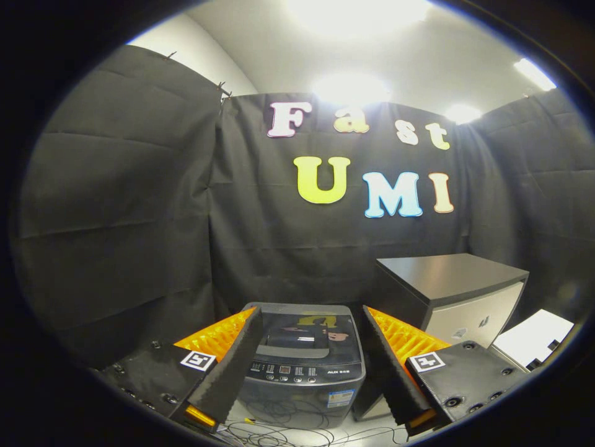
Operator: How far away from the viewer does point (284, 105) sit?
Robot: approximately 113.2 centimetres
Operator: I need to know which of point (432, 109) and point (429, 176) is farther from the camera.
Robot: point (432, 109)
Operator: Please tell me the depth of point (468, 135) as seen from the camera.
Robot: approximately 98.6 centimetres
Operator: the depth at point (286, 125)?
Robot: approximately 112.6 centimetres
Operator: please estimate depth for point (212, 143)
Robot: approximately 100.2 centimetres
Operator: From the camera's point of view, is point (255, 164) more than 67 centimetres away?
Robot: yes
